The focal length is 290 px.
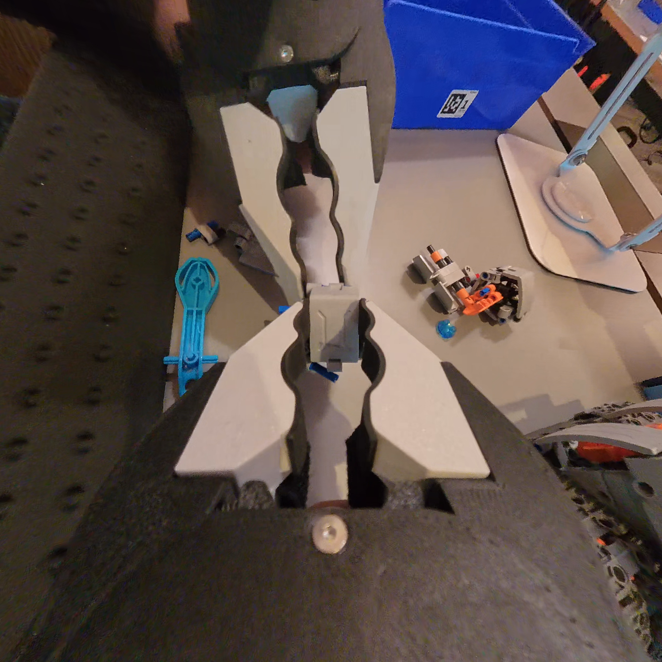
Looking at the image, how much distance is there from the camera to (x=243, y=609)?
42 mm

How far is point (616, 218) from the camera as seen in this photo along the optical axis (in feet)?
1.260

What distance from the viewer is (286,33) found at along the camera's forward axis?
123 mm

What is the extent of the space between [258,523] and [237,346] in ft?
0.488

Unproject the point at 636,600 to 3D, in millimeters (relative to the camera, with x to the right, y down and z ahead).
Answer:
(117, 103, 111)

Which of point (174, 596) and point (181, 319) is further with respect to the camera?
point (181, 319)

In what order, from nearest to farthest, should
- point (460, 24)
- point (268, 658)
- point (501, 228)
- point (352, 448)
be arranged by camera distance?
point (268, 658) → point (352, 448) → point (460, 24) → point (501, 228)

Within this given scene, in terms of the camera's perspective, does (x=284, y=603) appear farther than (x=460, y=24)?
No

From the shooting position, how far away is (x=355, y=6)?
0.121 meters

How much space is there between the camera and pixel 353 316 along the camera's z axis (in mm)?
142

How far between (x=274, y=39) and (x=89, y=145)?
0.500 feet

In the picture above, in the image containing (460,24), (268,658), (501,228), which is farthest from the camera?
(501,228)

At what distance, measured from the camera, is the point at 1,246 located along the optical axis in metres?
0.156

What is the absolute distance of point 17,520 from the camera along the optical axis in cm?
11.8

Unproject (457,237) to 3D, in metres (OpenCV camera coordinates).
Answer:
(0.126, -0.093, 0.291)

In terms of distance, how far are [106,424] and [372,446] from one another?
5.29 inches

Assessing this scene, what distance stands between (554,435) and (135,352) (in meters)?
0.225

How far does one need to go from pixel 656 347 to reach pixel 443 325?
26.3 centimetres

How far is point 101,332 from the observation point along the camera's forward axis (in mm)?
153

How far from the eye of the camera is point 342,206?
147 millimetres

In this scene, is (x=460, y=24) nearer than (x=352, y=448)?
No

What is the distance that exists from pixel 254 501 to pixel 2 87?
82.7cm

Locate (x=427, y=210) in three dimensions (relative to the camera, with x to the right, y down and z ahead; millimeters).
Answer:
(97, -122, 294)
